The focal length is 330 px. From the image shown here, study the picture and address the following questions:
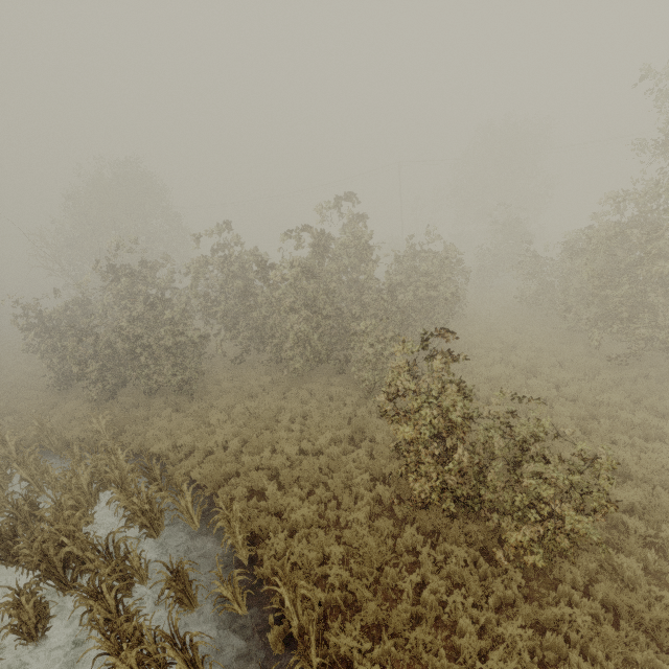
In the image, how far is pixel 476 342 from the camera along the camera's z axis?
16.2 metres

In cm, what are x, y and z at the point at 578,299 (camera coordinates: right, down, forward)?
(1094, -157, 1499)

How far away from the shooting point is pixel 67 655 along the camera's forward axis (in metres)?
6.54

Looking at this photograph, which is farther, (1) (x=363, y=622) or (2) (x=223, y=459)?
(2) (x=223, y=459)

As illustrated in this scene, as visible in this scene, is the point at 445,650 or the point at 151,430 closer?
the point at 445,650

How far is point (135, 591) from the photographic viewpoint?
24.3 ft

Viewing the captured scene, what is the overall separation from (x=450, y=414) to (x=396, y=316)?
8.87m

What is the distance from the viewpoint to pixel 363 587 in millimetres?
6383

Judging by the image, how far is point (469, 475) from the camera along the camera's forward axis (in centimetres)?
728

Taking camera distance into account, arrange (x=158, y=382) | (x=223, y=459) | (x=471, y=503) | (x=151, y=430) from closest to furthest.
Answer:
(x=471, y=503), (x=223, y=459), (x=151, y=430), (x=158, y=382)

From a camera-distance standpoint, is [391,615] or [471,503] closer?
[391,615]

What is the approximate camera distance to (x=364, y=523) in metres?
8.13

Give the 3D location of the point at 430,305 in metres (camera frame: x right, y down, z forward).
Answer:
(4.37, -1.31, 15.27)

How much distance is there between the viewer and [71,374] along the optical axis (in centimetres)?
1716

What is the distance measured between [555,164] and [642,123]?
13.0 m

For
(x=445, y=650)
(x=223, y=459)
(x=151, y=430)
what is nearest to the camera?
(x=445, y=650)

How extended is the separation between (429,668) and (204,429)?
9.81 meters

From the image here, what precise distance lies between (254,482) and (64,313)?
47.8ft

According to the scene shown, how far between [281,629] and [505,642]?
12.3 feet
